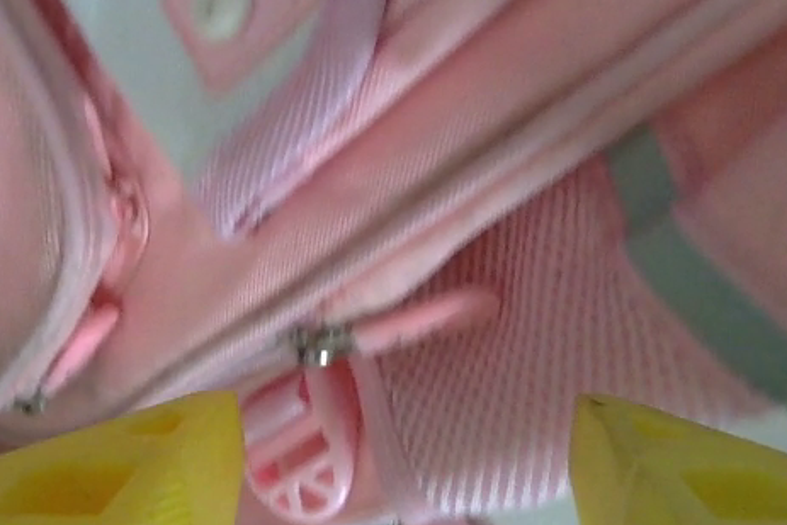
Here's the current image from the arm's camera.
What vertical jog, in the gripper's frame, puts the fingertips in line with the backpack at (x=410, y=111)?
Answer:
Up 32 mm
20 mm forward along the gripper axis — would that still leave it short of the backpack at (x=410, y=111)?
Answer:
Yes
